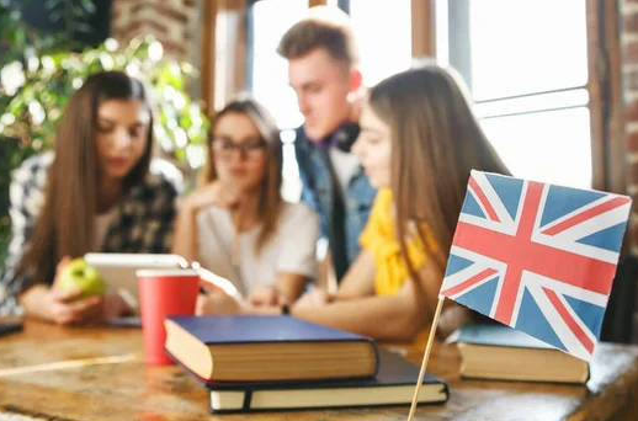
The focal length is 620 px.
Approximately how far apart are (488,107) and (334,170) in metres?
0.69

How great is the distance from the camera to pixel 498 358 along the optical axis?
0.76 meters

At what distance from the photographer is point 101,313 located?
1292mm

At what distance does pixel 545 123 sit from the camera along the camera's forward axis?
1.96 meters

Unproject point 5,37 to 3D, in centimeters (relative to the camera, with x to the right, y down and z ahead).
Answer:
(-111, -61, 216)

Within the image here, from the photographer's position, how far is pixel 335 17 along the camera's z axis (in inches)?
72.1

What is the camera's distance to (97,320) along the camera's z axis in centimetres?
131

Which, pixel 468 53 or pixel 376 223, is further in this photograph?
pixel 468 53

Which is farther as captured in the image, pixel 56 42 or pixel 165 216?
pixel 56 42

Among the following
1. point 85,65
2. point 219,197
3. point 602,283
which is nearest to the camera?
point 602,283

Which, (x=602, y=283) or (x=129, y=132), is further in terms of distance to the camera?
(x=129, y=132)

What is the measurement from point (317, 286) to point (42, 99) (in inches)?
45.4

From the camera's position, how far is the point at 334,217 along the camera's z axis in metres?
1.73

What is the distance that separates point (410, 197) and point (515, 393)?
482 mm

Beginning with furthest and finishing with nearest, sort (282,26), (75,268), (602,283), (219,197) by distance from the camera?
(282,26)
(219,197)
(75,268)
(602,283)

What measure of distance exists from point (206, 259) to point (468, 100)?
0.88m

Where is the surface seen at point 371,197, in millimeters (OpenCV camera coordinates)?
(135, -34, 1593)

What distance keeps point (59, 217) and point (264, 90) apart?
4.39 ft

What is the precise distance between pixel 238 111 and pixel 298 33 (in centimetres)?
30

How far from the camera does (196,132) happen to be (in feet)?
7.41

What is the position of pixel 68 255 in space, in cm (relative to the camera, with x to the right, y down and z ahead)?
(-65, 12, 159)

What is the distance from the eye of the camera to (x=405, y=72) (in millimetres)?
1216

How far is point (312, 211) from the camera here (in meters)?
1.71
